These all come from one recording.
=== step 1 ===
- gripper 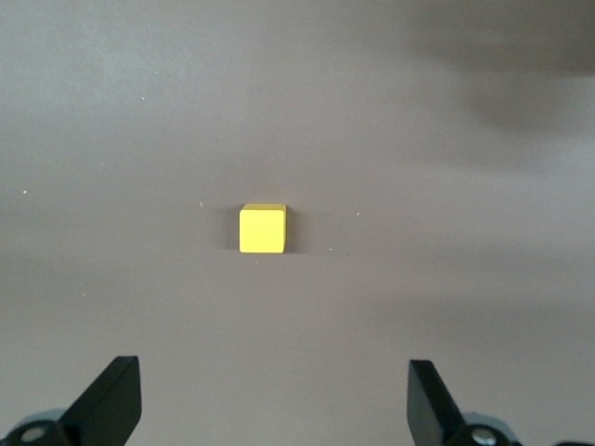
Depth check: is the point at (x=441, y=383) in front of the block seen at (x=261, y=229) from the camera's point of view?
Yes
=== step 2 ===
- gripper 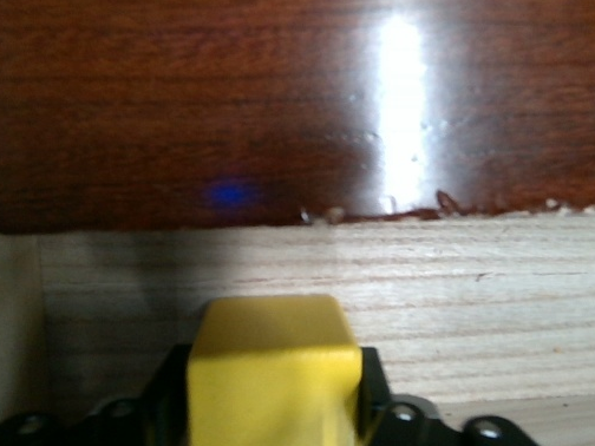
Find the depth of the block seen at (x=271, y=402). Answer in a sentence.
That's 13.0 centimetres.
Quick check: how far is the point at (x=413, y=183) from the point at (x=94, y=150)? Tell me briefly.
Just about 5.9 centimetres.
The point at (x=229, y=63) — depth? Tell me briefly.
8.1 centimetres, roughly.
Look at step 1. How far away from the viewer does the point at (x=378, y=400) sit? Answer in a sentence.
It's about 60.5 centimetres away.
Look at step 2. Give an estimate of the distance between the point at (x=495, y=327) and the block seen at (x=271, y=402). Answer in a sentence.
I'd say 10.5 centimetres.
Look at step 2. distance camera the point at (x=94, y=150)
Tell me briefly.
Roughly 8.1 centimetres from the viewpoint.
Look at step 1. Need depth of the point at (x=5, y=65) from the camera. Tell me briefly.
Somewhere near 54.4 centimetres.
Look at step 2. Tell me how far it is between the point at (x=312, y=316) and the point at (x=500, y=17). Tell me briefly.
Close to 10.6 centimetres.
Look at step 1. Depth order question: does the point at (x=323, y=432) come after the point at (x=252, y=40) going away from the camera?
Yes
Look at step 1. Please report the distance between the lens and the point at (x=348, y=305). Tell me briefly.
Roughly 58.2 centimetres from the viewpoint.
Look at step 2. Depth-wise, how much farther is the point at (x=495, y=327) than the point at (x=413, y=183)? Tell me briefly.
9.9 centimetres farther.
